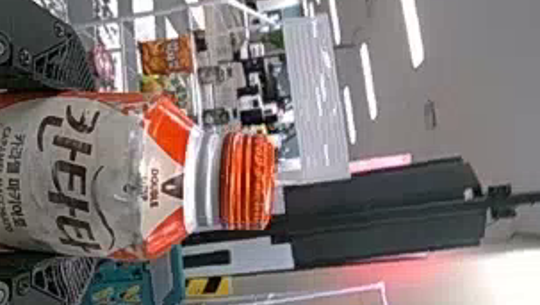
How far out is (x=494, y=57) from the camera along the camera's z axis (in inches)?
120.23

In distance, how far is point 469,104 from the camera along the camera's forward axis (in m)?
3.425

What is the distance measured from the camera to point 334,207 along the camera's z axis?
144.8cm

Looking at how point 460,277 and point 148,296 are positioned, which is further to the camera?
point 460,277

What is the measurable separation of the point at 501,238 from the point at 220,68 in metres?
2.407

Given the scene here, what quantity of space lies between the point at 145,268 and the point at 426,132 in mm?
4237

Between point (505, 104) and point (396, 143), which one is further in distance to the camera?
point (396, 143)

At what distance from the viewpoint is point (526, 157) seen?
2.720 metres

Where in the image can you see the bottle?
(81, 173)

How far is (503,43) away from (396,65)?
86.57 inches

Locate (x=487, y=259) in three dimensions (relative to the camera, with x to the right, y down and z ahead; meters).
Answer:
(1.132, 0.562, 2.090)

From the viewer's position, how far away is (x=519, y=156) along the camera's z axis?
109.69 inches

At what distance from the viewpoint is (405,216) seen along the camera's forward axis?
140.3cm

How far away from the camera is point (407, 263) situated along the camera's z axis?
6.935ft

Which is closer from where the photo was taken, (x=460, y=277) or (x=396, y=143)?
(x=460, y=277)

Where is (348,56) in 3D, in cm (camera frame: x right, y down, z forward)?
(138.7, -172.5, 718.2)

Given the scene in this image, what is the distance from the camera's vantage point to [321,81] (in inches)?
64.27

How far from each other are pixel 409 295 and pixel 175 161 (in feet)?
7.325
